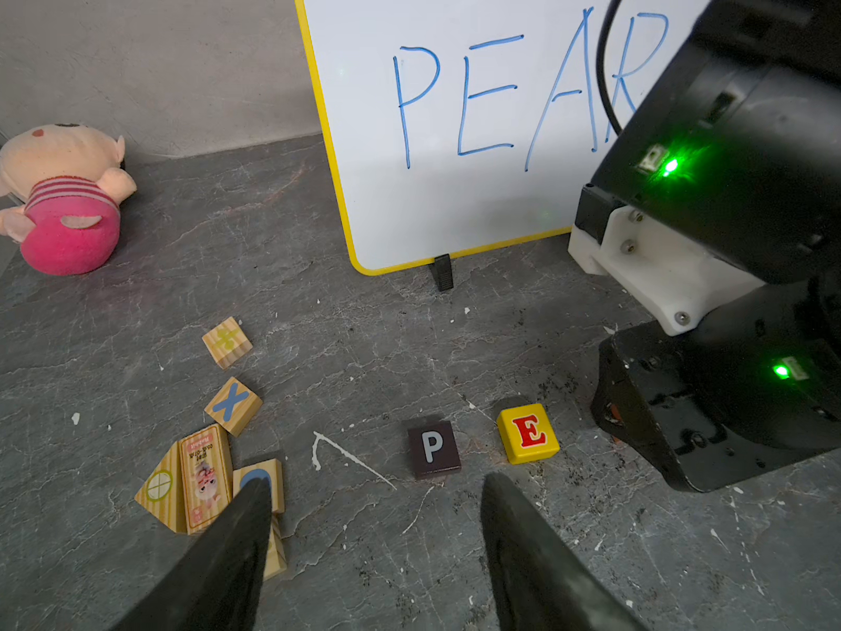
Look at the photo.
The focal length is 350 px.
**Question:** In 3D, how far are the fingertips from the whiteboard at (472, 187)?
A) 0.248 m
B) 0.660 m
C) 0.404 m
D) 0.152 m
**Answer:** A)

**Question:** Straight-line distance, gripper fingertips to the block at (525, 428)?
A) 0.346 m
B) 0.169 m
C) 0.040 m
D) 0.082 m
**Answer:** B)

